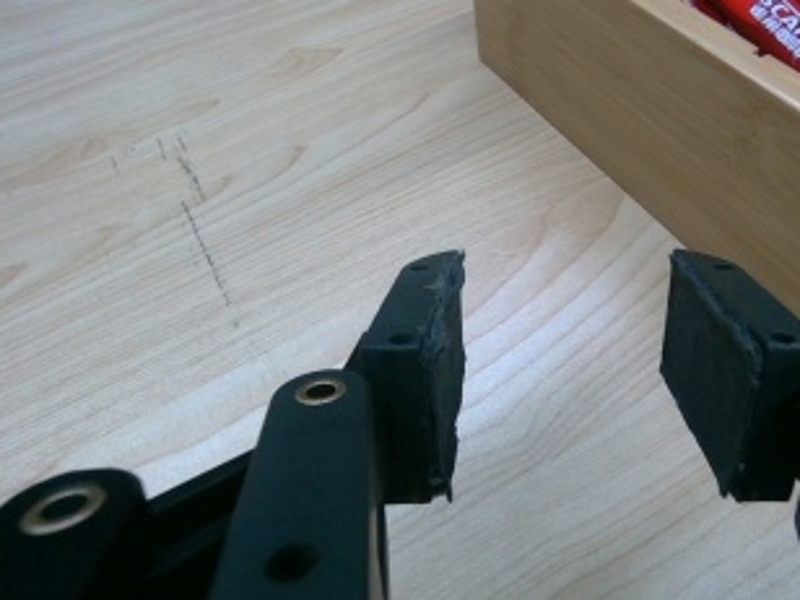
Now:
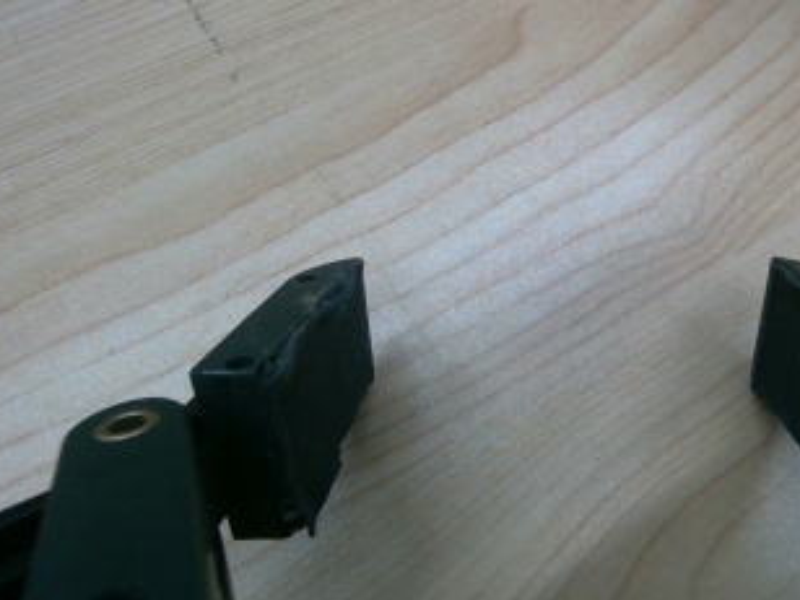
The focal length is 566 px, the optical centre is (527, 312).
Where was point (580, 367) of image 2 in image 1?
[439, 542]
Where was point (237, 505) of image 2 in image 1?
on the gripper
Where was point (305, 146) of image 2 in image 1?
[278, 377]
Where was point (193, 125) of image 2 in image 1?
[207, 361]
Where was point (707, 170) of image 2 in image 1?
[544, 394]
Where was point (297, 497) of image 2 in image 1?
on the gripper
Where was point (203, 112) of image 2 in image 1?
[214, 351]
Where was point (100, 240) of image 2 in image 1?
[140, 448]
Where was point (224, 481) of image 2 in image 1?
on the gripper
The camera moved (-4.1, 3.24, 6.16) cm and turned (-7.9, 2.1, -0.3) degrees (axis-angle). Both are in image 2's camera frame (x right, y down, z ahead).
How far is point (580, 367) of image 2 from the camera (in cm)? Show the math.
Same point in image 1: (439, 542)
Lens distortion: small
Corrected for the turn = (439, 542) rotated by (7.9, -2.1, 0.3) degrees = (421, 456)
Parallax in x = 421 - 580 = -159 px
Pixels from centre = 421 - 527 = -106 px
Depth = (focal length × move right - pixels from centre × move ahead) / parallax = (566 × (-4.1) - (-106) × 6.16) / (-159) = (-2320.6 - (-652.96)) / (-159) = -1667.64 / (-159) = 10.5 cm
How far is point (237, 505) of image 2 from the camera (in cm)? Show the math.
Same point in image 1: it moves with the camera, so can't triangulate
Estimated depth ≈ 6.2 cm
